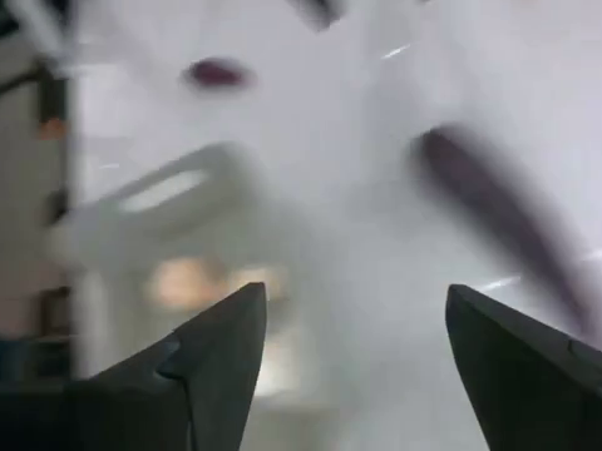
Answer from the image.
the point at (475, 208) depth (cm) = 24.3
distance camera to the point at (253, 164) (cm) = 34.4
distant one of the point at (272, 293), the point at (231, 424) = point at (272, 293)
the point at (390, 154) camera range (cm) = 30.5
